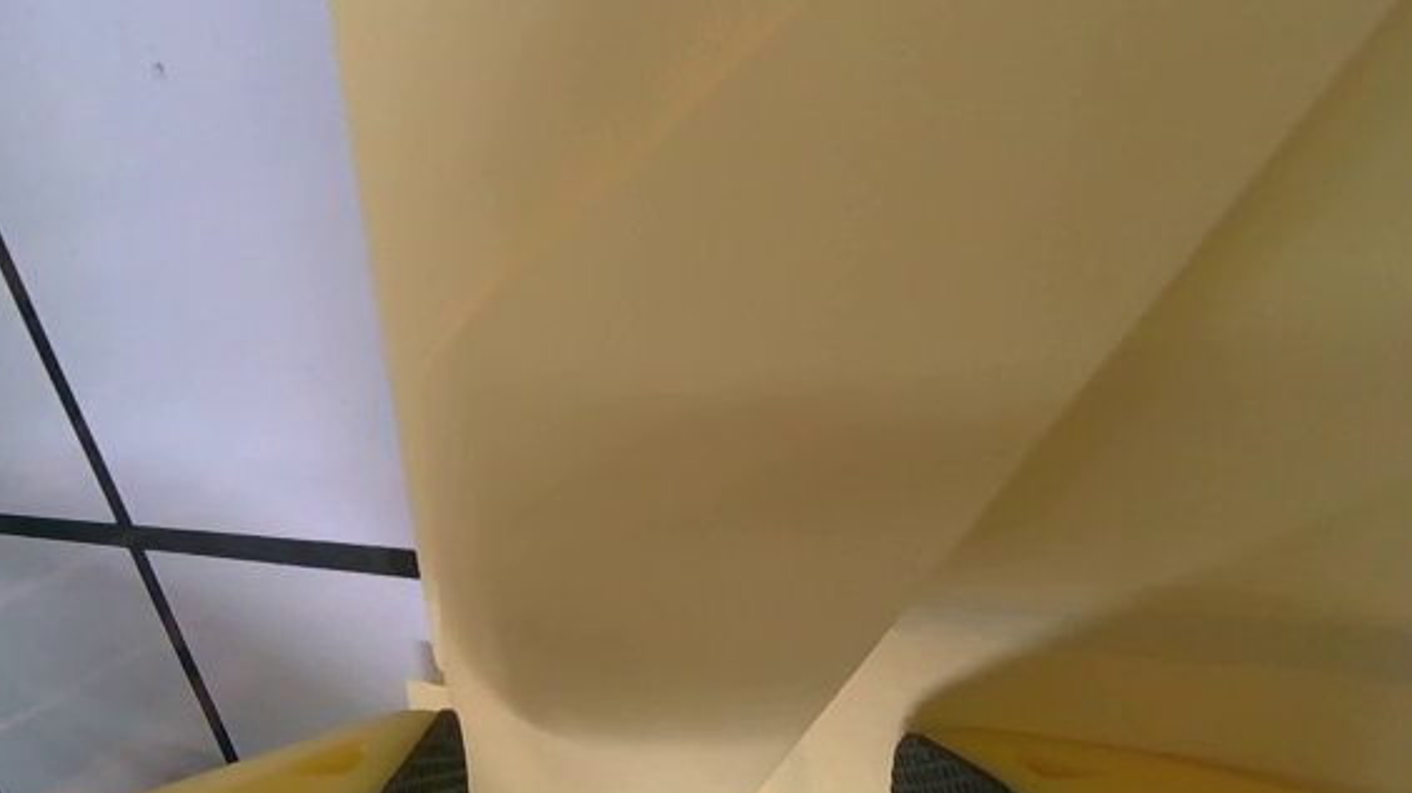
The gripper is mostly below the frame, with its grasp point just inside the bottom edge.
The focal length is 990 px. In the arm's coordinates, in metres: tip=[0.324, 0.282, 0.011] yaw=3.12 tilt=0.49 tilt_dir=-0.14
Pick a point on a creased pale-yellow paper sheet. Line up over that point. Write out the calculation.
Creased pale-yellow paper sheet: pixel (799, 118)
Where the gripper would land: (714, 737)
Gap right in the image: about 0.008 m
Gap up in the image: about 0.058 m
Image right, in the arm's axes = (cos(yaw), sin(yaw)) = (cos(3.12), sin(3.12)) = (-1.000, 0.022)
Image up, in the arm's axes = (-sin(yaw), cos(yaw)) = (-0.022, -1.000)
Move = gap right * image right + gap up * image up = 0.008 * (-1.000, 0.022) + 0.058 * (-0.022, -1.000) = (-0.009, -0.058) m
New position = tip + move = (0.324, 0.282) + (-0.009, -0.058) = (0.315, 0.224) m
Distance to move = sqrt((-0.009)^2 + (-0.058)^2) = 0.059 m
Lined up already (within 0.02 m)? 0.059 >= 0.02, so no
